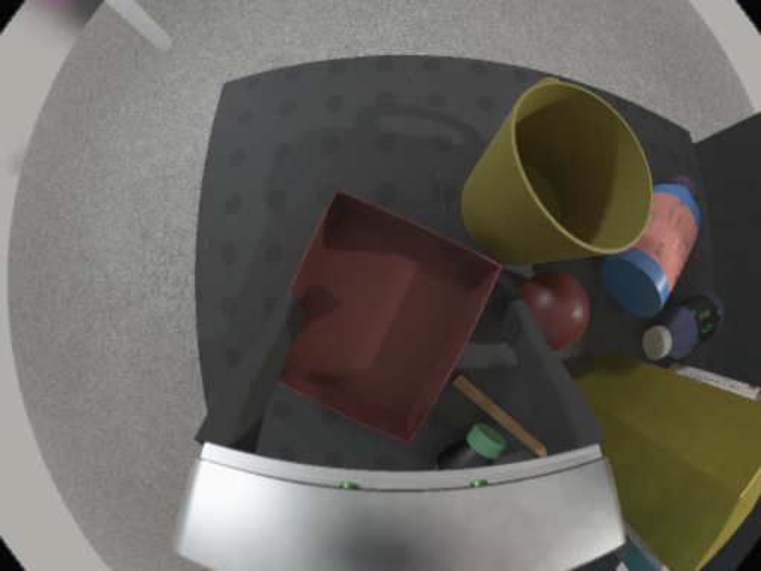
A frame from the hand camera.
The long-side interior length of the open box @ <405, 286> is 13.0 centimeters.
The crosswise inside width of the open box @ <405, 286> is 11.2 centimeters.
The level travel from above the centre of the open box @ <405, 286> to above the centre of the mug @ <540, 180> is 13.6 centimeters.
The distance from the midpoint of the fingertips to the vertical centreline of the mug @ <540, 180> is 11.4 centimeters.
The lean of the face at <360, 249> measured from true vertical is 90°.
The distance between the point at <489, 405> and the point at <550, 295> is 10.2 centimeters.
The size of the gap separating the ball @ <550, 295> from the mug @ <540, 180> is 0.6 centimeters.
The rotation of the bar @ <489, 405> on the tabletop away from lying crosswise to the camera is 42°.
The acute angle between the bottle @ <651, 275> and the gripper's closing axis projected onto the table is 44°.
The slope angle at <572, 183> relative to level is 90°.
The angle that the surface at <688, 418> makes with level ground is 90°.
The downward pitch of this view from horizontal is 86°.
